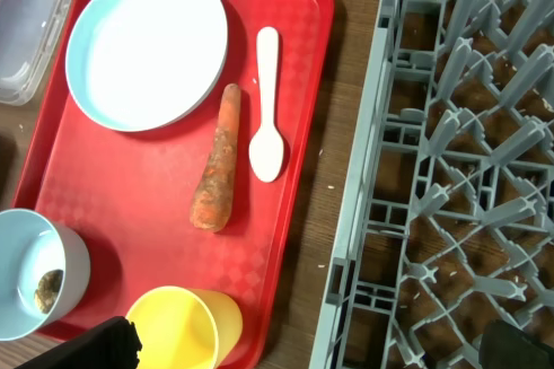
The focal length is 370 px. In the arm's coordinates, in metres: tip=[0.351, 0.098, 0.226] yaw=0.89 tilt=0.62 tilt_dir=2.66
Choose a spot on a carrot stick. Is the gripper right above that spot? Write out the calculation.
Carrot stick: pixel (211, 209)
Going straight down, the gripper lands at: (338, 295)
Offset right in the image ≈ -0.114 m
Offset up in the image ≈ 0.066 m
Image right, in the arm's axes = (cos(yaw), sin(yaw)) = (cos(0.89), sin(0.89)) = (0.629, 0.777)
Image up, in the arm's axes = (-sin(yaw), cos(yaw)) = (-0.777, 0.629)
Move = offset right · image right + offset up · image up = -0.114 · (0.629, 0.777) + 0.066 · (-0.777, 0.629) = (-0.123, -0.047) m
Goal = tip + move = (0.351, 0.098) + (-0.123, -0.047) = (0.228, 0.051) m
Distance to move = √((-0.123)² + (-0.047)²) = 0.132 m
Lined up (within 0.02 m)? 0.132 ≥ 0.02, so no
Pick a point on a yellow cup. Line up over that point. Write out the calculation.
Yellow cup: pixel (186, 319)
Going straight down, the gripper lands at: (338, 295)
Offset right in the image ≈ -0.133 m
Offset up in the image ≈ -0.028 m
Image right, in the arm's axes = (cos(yaw), sin(yaw)) = (cos(0.89), sin(0.89)) = (0.629, 0.777)
Image up, in the arm's axes = (-sin(yaw), cos(yaw)) = (-0.777, 0.629)
Move = offset right · image right + offset up · image up = -0.133 · (0.629, 0.777) + (-0.028) · (-0.777, 0.629) = (-0.062, -0.121) m
Goal = tip + move = (0.351, 0.098) + (-0.062, -0.121) = (0.289, -0.023) m
Distance to move = √((-0.062)² + (-0.121)²) = 0.136 m
Lined up already (within 0.02 m)? 0.136 ≥ 0.02, so no
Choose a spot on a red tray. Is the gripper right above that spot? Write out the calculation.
Red tray: pixel (108, 181)
Going straight down, the gripper lands at: (338, 295)
Offset right in the image ≈ -0.246 m
Offset up in the image ≈ 0.104 m
Image right, in the arm's axes = (cos(yaw), sin(yaw)) = (cos(0.89), sin(0.89)) = (0.629, 0.777)
Image up, in the arm's axes = (-sin(yaw), cos(yaw)) = (-0.777, 0.629)
Move = offset right · image right + offset up · image up = -0.246 · (0.629, 0.777) + 0.104 · (-0.777, 0.629) = (-0.236, -0.126) m
Goal = tip + move = (0.351, 0.098) + (-0.236, -0.126) = (0.115, -0.028) m
Distance to move = √((-0.236)² + (-0.126)²) = 0.268 m
Lined up (within 0.02 m)? 0.268 ≥ 0.02, so no
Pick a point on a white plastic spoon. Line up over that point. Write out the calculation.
White plastic spoon: pixel (266, 145)
Going straight down, the gripper lands at: (338, 295)
Offset right in the image ≈ -0.072 m
Offset up in the image ≈ 0.132 m
Image right, in the arm's axes = (cos(yaw), sin(yaw)) = (cos(0.89), sin(0.89)) = (0.629, 0.777)
Image up, in the arm's axes = (-sin(yaw), cos(yaw)) = (-0.777, 0.629)
Move = offset right · image right + offset up · image up = -0.072 · (0.629, 0.777) + 0.132 · (-0.777, 0.629) = (-0.148, 0.027) m
Goal = tip + move = (0.351, 0.098) + (-0.148, 0.027) = (0.203, 0.125) m
Distance to move = √((-0.148)² + 0.027²) = 0.150 m
Lined up already (within 0.02 m)? 0.150 ≥ 0.02, so no
